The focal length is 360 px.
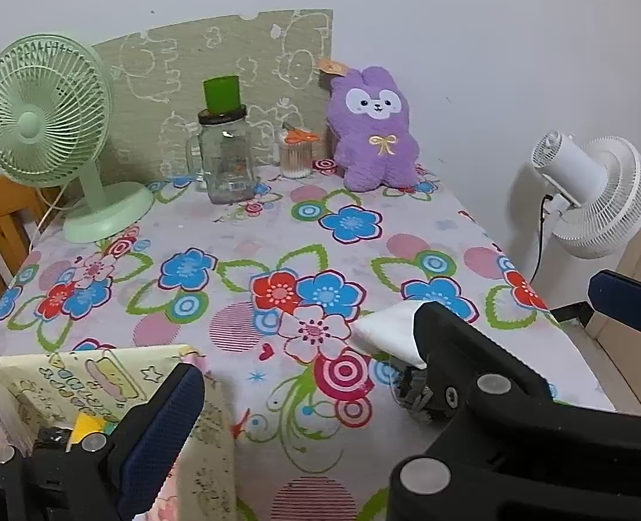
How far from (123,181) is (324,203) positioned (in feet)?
1.261

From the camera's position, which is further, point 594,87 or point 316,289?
point 594,87

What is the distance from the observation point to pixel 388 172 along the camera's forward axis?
1.792 feet

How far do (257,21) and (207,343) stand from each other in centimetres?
51.0

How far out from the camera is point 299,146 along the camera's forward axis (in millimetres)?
568

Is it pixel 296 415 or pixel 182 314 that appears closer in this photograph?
pixel 296 415

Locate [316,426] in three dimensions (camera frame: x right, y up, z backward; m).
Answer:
(-0.004, -0.128, -0.259)

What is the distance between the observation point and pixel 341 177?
0.602 metres

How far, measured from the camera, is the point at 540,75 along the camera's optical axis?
615 mm

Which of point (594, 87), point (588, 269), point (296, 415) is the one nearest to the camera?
point (296, 415)

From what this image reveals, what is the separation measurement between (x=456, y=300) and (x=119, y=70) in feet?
2.099

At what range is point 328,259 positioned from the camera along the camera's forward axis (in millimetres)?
425

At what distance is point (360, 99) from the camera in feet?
1.761

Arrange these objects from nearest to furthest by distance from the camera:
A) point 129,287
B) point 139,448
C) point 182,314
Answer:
point 139,448, point 182,314, point 129,287

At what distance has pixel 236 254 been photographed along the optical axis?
43.9cm

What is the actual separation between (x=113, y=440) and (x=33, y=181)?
492mm

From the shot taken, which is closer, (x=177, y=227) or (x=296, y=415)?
(x=296, y=415)

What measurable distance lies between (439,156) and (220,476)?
0.704m

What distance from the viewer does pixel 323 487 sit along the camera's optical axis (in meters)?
0.219

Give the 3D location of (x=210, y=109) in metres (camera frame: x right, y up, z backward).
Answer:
(-0.157, 0.213, -0.466)

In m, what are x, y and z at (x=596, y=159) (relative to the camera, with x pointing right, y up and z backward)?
(0.602, 0.229, -0.604)

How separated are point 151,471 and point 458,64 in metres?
0.744

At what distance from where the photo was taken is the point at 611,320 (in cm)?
104.5
